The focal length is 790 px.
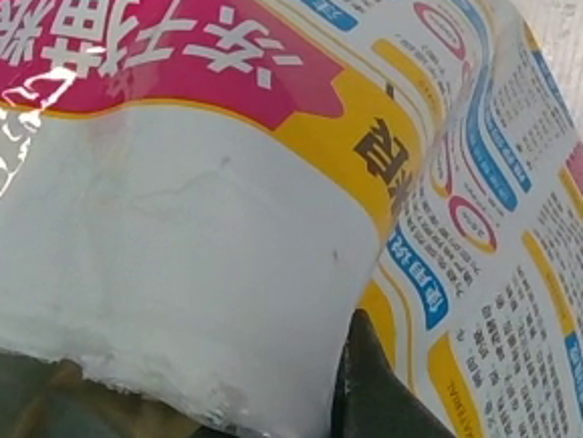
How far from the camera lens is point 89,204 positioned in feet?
0.414

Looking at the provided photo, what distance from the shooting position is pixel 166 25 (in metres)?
0.148

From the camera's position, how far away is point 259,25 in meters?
0.153

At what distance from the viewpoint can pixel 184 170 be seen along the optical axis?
0.416ft

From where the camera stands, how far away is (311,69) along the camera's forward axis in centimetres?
15.1

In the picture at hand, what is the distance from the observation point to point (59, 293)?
4.64 inches

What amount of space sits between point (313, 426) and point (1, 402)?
0.165 feet

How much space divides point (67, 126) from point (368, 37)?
6.9cm

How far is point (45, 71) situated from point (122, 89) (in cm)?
1.6

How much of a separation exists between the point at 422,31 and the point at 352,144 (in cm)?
6.0

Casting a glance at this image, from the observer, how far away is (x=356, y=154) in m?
0.144

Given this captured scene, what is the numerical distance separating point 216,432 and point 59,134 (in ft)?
0.219

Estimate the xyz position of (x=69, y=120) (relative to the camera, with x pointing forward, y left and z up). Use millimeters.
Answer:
(138, 37, 17)

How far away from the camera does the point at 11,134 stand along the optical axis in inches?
5.43

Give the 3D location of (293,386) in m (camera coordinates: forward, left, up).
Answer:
(0.104, 0.000, -0.022)

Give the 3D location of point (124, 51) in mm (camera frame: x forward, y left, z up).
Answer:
(144, 29, 30)

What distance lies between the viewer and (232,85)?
139mm

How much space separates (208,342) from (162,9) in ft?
0.228
